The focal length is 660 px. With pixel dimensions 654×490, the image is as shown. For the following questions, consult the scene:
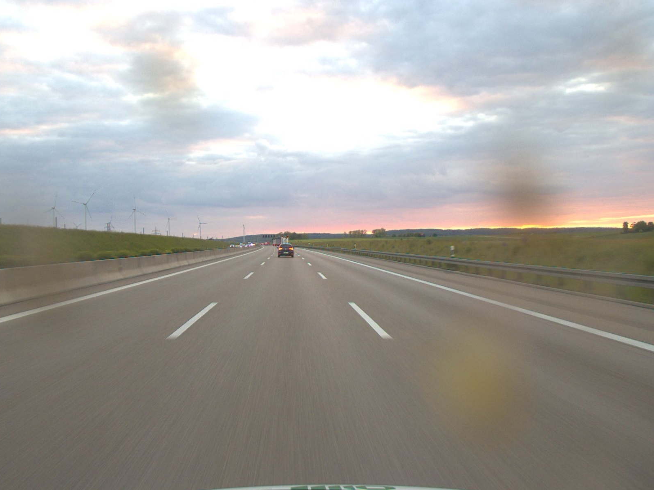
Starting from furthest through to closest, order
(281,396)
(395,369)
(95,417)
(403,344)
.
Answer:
1. (403,344)
2. (395,369)
3. (281,396)
4. (95,417)

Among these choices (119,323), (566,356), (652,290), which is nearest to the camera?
(566,356)

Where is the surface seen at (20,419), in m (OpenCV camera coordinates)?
(-2.62, 1.42, 5.59)

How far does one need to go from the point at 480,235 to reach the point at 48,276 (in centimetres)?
3389

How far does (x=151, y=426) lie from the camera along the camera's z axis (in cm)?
544

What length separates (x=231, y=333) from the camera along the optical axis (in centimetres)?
1081

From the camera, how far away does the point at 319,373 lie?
763cm

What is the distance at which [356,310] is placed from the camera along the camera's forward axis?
574 inches

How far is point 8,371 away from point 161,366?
68.7 inches

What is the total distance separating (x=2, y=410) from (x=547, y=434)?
4726 mm

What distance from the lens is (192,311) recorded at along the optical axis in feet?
46.8

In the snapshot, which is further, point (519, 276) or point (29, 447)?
point (519, 276)

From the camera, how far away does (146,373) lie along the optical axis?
7535 mm

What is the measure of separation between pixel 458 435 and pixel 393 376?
2298 millimetres

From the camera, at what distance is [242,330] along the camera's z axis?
446 inches

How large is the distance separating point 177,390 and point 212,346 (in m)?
2.91

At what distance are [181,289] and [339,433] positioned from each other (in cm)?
1660

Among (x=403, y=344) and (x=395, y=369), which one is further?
(x=403, y=344)

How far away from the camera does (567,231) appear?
31192 millimetres

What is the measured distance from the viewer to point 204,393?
261 inches

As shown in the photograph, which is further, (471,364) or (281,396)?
(471,364)

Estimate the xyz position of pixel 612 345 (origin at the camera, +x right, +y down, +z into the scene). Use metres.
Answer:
(4.22, 1.42, 9.91)

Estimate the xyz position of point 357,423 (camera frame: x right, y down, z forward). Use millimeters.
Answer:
(255, 1448, 5631)
